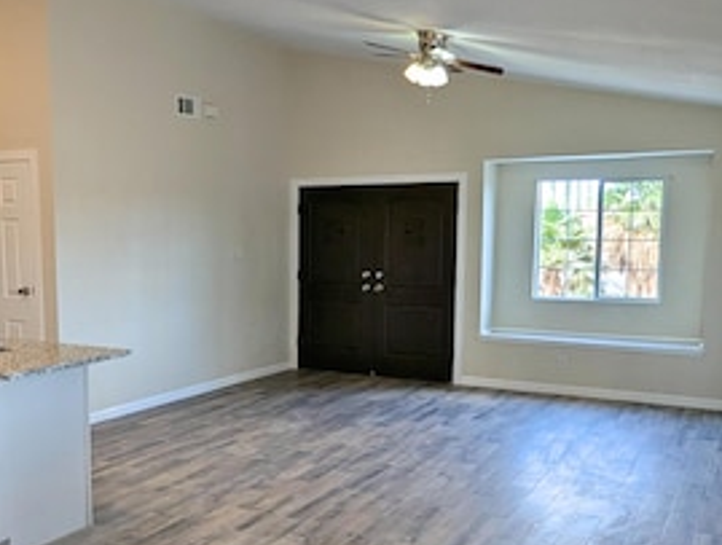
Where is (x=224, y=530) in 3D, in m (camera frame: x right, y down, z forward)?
(-0.69, 1.29, 3.90)

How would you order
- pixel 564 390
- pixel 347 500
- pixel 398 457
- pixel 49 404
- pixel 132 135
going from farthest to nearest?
pixel 564 390, pixel 132 135, pixel 398 457, pixel 347 500, pixel 49 404

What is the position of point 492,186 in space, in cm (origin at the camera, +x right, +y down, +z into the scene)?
(122, -79, 785)

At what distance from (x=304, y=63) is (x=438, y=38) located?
3160 mm

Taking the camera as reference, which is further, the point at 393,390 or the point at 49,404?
the point at 393,390

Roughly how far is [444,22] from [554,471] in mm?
2828

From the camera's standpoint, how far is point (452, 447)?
559 centimetres

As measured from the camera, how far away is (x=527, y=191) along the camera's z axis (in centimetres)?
784

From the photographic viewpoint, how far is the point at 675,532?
13.3 ft

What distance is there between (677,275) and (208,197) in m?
4.20

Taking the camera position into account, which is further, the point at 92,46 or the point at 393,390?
the point at 393,390

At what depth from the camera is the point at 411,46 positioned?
613 cm

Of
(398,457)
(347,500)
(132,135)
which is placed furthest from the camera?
(132,135)

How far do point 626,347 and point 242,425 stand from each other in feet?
11.4

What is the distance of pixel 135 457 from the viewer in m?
5.11

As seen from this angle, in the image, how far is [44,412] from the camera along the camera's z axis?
363cm

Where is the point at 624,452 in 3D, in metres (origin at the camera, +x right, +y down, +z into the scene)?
(1.76, 1.24, 5.55)

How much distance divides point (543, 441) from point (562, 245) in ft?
8.18

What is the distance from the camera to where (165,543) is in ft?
12.1

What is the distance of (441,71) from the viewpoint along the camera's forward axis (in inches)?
207

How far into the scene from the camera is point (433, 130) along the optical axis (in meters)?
7.89

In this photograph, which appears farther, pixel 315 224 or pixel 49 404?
pixel 315 224

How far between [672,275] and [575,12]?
12.6 feet
